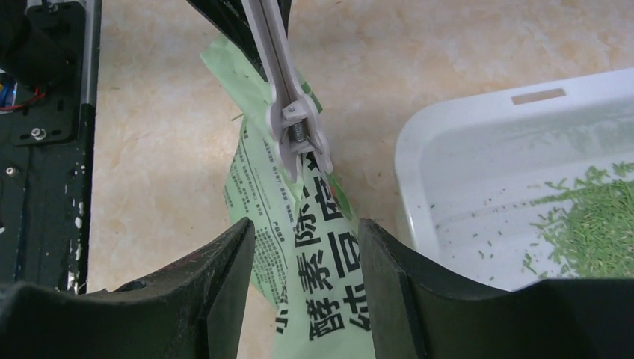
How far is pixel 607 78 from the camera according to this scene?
0.221 m

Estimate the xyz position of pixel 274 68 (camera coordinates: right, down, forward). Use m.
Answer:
(-0.018, -0.047, 0.135)

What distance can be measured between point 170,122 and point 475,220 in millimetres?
362

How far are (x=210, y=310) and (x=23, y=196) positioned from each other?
1.324 feet

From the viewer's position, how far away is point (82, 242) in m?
0.345

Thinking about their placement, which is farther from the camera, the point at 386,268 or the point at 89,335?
the point at 386,268

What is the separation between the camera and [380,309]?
10.6 centimetres

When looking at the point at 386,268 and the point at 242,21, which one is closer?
the point at 386,268

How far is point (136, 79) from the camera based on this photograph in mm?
399

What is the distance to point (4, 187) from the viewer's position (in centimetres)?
35.6

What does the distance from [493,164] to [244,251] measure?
0.265 metres

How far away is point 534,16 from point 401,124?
23.9 centimetres

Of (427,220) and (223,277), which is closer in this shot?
(223,277)

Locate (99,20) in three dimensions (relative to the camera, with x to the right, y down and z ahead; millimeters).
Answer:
(-291, -216, 428)

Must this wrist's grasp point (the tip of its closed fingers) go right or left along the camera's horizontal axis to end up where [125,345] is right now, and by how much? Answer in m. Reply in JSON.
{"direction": "left", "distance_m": 0.027}

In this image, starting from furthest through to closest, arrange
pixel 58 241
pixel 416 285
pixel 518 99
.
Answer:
pixel 58 241, pixel 518 99, pixel 416 285

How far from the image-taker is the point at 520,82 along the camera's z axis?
0.386 m

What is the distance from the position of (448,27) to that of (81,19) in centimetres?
47.7

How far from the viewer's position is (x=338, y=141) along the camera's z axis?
1.213ft

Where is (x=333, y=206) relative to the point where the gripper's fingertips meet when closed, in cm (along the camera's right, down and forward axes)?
(1.3, -0.7, 3.1)

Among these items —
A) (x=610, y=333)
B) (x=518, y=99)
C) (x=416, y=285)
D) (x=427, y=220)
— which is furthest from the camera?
(x=518, y=99)

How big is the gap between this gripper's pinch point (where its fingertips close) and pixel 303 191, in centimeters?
3.8

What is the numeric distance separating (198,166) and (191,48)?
0.160 metres

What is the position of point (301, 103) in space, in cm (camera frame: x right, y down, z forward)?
(-0.7, -3.4, 14.1)

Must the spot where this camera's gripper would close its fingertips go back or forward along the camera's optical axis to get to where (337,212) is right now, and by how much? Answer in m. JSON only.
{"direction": "forward", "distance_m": 0.031}

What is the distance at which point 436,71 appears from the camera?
393mm

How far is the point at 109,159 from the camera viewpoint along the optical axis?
1.216 ft
